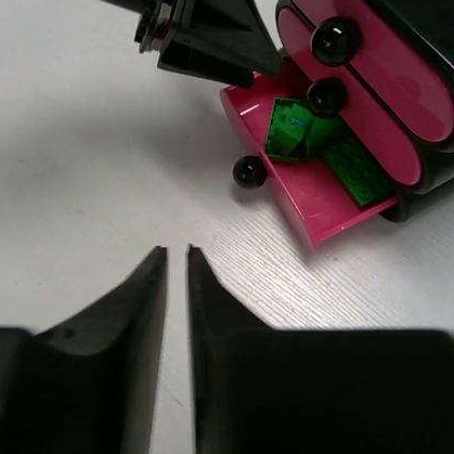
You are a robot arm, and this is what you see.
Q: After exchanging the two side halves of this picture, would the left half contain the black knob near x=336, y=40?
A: Yes
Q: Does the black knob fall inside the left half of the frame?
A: No
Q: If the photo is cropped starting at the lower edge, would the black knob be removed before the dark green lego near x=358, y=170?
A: No
